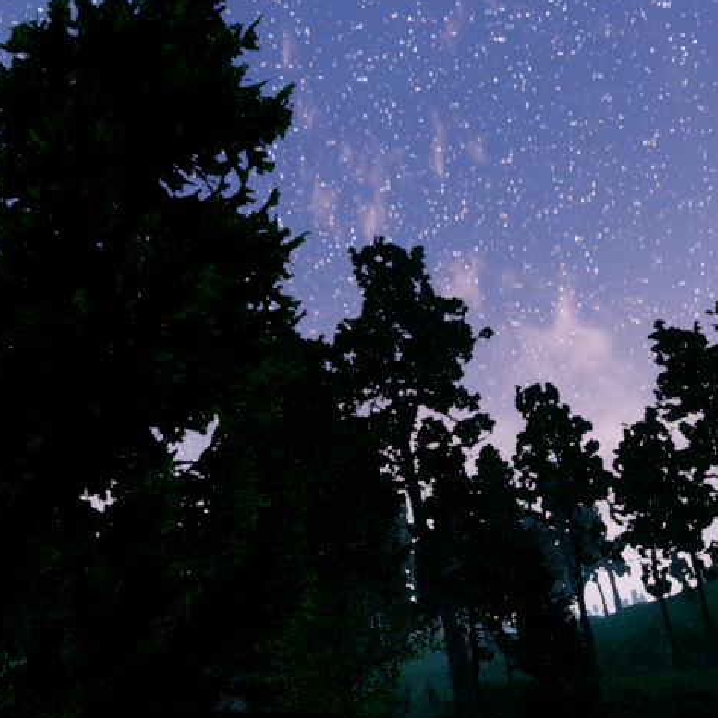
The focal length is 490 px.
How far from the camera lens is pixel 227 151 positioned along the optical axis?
9345 millimetres

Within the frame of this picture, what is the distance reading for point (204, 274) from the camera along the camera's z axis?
13.0 feet

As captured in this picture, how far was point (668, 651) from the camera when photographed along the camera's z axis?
53893mm

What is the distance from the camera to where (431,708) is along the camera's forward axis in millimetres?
72255

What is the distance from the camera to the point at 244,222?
23.2 feet

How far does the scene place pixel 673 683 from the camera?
3580cm

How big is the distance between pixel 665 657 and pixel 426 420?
39.9 meters

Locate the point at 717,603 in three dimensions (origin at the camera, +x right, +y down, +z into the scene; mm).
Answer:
(47008, 32360, 63829)

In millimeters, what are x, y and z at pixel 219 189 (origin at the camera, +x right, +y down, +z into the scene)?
(-2443, -2901, 8684)

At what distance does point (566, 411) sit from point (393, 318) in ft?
72.9

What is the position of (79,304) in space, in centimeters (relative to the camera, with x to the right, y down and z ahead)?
(-200, -38, 342)

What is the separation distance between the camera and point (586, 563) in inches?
1978

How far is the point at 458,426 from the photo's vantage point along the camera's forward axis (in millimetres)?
44897

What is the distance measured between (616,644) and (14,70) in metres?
81.1

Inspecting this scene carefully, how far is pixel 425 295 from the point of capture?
177 feet

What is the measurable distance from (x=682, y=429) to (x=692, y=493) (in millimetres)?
6608

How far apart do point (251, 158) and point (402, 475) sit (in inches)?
1235
